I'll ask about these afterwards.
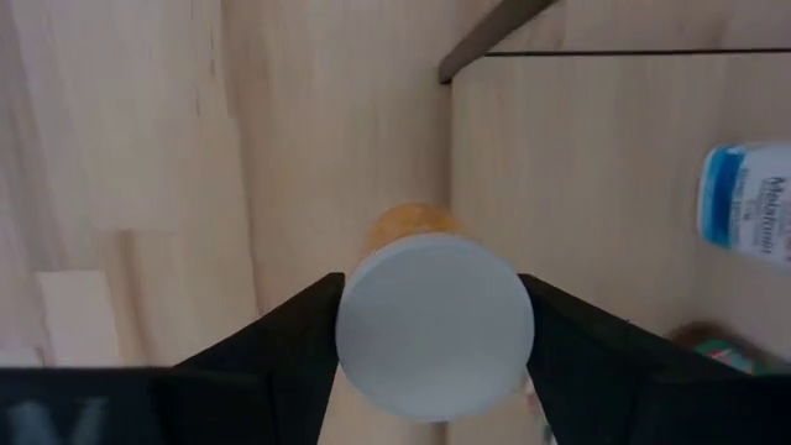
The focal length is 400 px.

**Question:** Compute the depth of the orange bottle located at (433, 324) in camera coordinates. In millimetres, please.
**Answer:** 87 mm

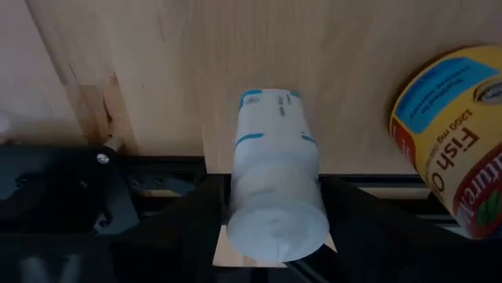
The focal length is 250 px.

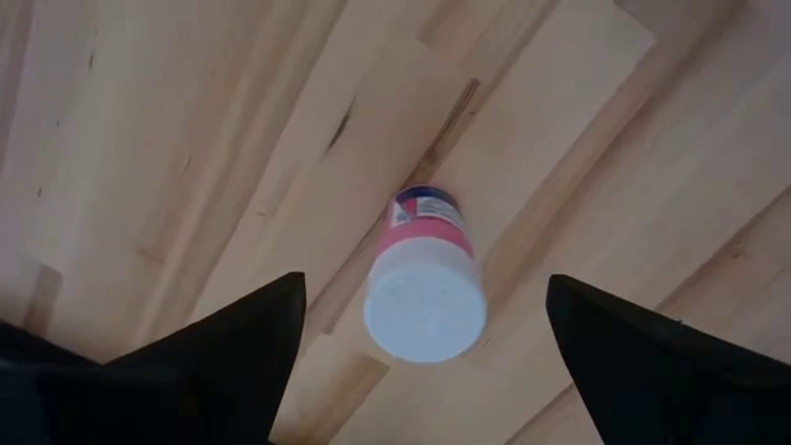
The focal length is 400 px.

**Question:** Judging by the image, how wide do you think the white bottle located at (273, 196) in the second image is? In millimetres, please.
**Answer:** 35 mm

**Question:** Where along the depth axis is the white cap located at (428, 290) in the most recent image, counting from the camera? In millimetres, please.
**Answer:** 118 mm

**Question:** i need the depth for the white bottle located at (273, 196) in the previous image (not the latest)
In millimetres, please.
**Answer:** 88 mm

